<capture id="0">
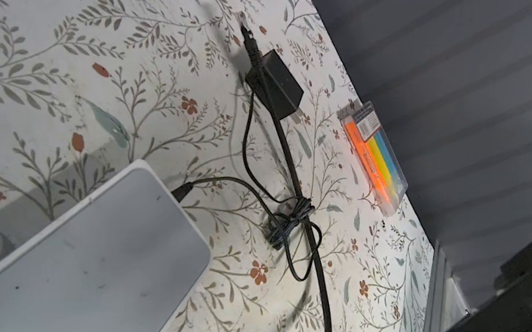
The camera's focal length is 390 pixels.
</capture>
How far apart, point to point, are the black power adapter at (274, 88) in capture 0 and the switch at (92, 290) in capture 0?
9.0 inches
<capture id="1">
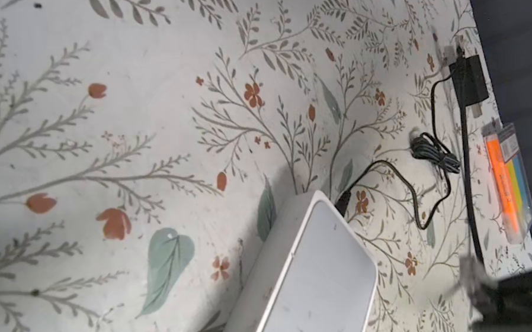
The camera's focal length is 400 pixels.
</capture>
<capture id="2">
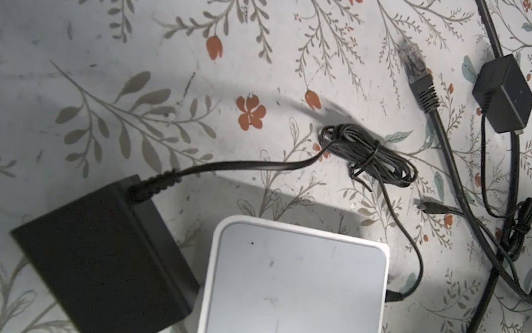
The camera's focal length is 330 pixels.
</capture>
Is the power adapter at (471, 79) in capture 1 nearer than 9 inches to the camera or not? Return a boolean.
false
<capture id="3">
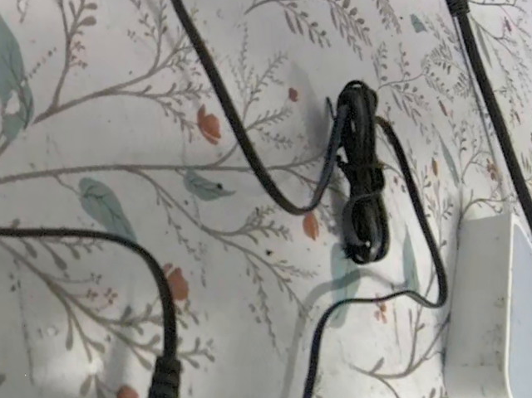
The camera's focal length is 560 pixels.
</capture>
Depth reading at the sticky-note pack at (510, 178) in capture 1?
19.0 inches
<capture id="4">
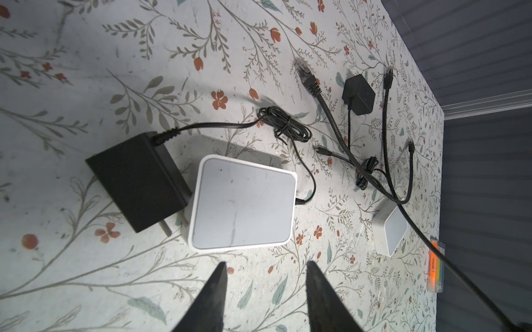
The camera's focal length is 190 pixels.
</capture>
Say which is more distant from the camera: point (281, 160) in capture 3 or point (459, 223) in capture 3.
point (459, 223) in capture 3
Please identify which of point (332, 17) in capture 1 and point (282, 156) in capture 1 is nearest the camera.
point (282, 156) in capture 1
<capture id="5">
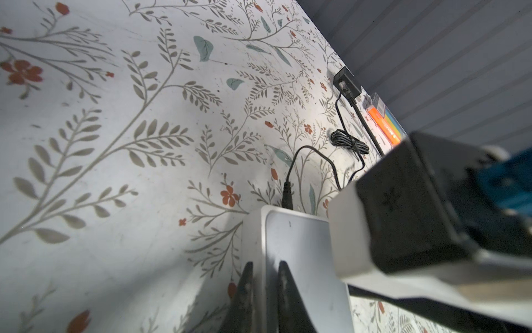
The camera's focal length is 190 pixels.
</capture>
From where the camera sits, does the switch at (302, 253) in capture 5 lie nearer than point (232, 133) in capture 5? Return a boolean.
true
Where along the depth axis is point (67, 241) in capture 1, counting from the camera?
5.6 inches
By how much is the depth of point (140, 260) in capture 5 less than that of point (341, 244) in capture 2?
3.2 inches
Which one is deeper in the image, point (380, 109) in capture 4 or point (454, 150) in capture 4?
point (454, 150) in capture 4
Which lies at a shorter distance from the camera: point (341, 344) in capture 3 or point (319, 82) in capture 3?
point (341, 344) in capture 3
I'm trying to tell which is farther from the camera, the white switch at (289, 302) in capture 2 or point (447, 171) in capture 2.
point (447, 171) in capture 2
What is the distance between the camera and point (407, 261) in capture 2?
8.6 inches
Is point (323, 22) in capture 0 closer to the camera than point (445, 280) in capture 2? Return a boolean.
false
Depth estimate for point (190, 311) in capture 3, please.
6.1 inches
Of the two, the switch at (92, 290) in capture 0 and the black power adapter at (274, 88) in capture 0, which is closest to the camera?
the switch
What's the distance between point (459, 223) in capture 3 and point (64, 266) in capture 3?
10.2 inches
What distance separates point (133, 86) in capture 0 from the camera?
10.8 inches
